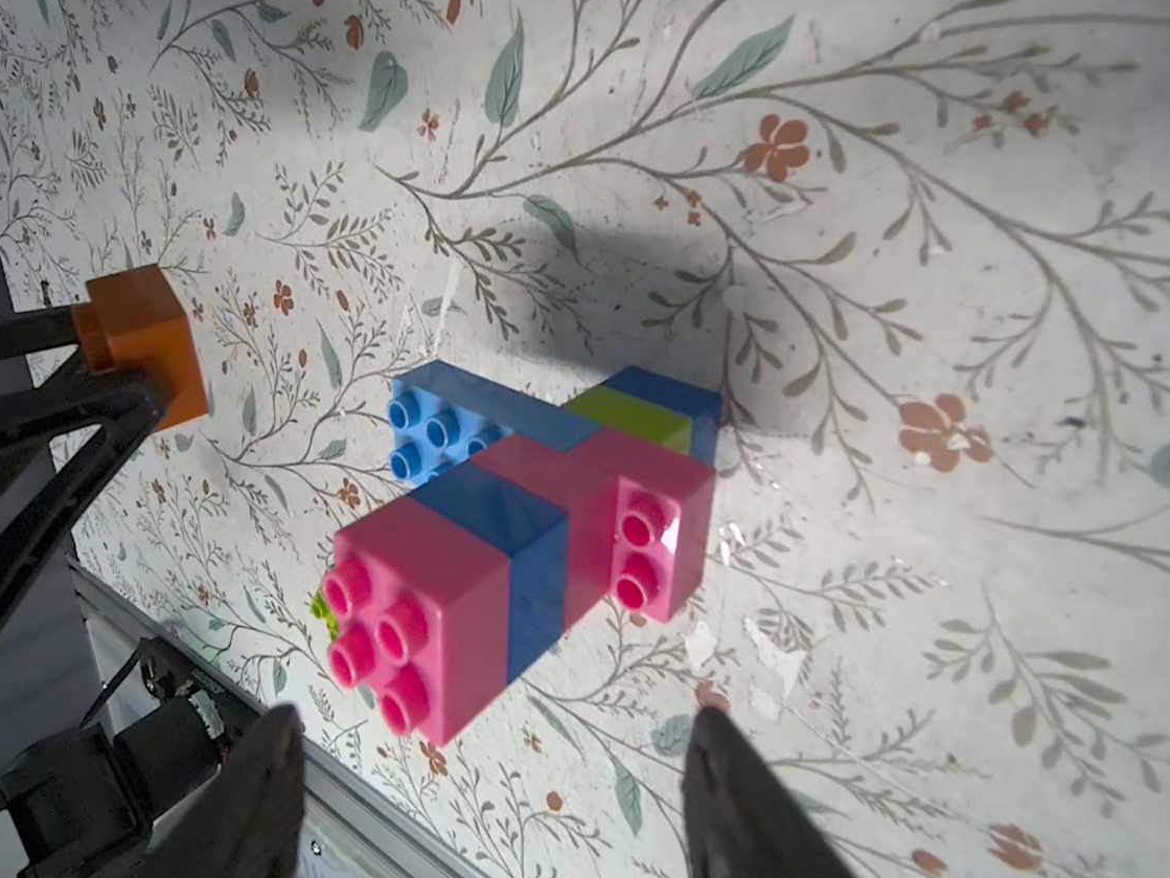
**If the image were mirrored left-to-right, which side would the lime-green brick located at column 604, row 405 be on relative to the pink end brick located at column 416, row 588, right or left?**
Left

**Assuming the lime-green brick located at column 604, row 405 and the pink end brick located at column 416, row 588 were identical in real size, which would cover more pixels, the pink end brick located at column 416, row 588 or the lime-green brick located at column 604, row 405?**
The pink end brick

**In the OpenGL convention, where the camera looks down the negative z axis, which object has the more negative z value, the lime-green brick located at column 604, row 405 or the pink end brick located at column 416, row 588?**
The lime-green brick

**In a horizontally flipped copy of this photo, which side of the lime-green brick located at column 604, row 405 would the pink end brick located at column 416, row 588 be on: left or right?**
Right

